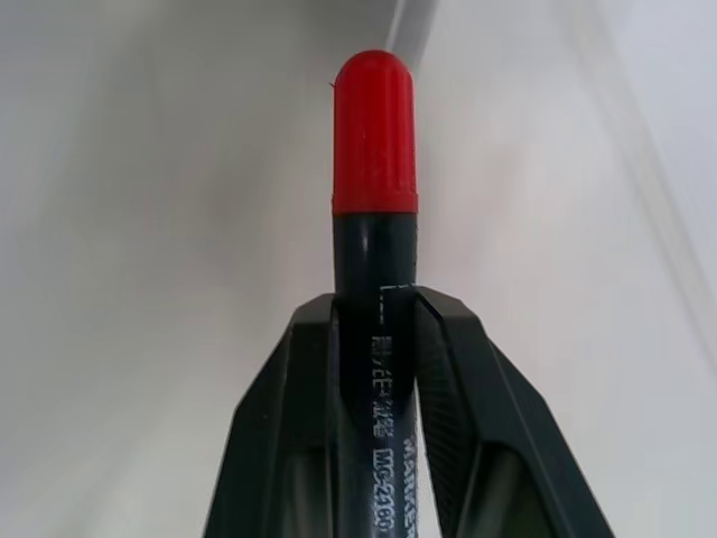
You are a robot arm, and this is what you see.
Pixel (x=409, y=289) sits 0.09 m from the camera.
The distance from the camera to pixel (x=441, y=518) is 0.07 m.
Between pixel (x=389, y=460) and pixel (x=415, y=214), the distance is 0.05 m.
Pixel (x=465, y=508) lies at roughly 0.06 m from the camera.
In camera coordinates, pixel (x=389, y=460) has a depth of 0.09 m.
